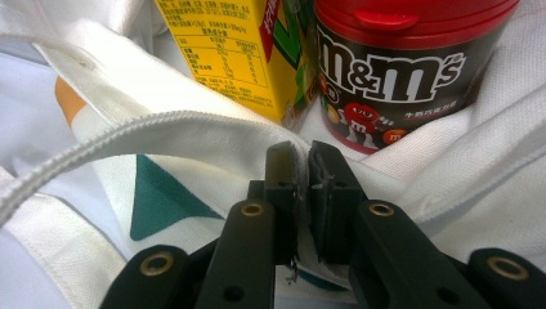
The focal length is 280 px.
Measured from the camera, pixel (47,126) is 18.7 centimetres away.
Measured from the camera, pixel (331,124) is 13.5 centimetres away.
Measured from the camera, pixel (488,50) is 9.0 centimetres away.
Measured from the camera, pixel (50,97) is 20.7 centimetres away.
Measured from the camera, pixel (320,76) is 12.5 centimetres away.
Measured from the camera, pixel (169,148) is 8.3 centimetres away.
